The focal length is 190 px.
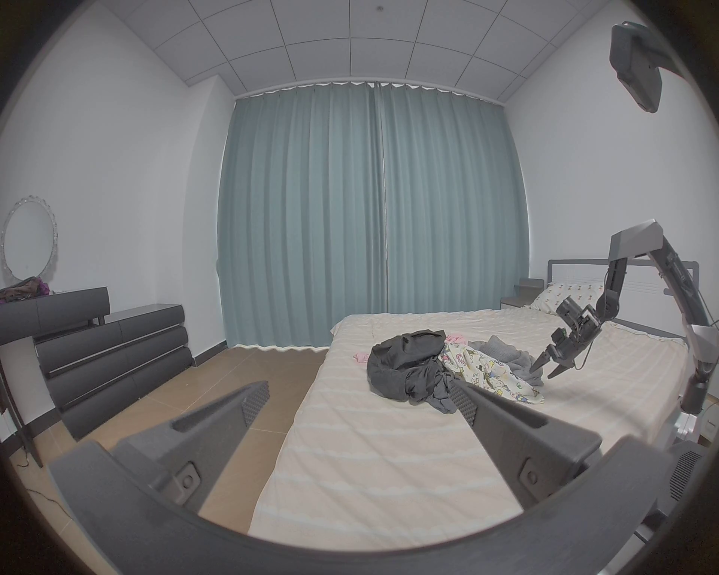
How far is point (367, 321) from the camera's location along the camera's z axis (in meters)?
1.320

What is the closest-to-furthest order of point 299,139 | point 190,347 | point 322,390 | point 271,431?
point 322,390 < point 271,431 < point 190,347 < point 299,139

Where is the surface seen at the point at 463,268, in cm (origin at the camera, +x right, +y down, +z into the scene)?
(103.1, -18.4, 174.8)

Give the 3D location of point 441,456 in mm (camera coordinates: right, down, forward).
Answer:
(162, 328, 282)

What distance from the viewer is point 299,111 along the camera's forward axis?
5.093ft

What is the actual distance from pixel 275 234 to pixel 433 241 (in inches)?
58.49

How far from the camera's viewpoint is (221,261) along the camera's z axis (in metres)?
1.702

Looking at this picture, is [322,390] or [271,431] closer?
[322,390]

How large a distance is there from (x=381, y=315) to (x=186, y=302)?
1.621 m

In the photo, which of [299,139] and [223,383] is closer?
[223,383]

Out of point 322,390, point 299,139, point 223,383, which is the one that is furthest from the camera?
point 299,139

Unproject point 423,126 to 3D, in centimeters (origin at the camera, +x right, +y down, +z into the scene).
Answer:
(68.0, -165.9, 158.5)

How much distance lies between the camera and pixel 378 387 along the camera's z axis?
0.511m

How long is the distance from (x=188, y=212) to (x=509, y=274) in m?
3.166

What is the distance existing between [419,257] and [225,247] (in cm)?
189.7

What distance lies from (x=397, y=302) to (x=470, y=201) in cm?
126.2

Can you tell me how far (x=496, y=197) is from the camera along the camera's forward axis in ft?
5.451

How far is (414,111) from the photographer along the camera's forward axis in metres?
1.564

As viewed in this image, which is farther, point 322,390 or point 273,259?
point 273,259

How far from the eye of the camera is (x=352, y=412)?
17.59 inches

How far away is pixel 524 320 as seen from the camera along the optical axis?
107.5 cm

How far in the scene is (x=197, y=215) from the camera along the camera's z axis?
1.363 meters

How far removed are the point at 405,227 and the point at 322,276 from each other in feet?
2.875
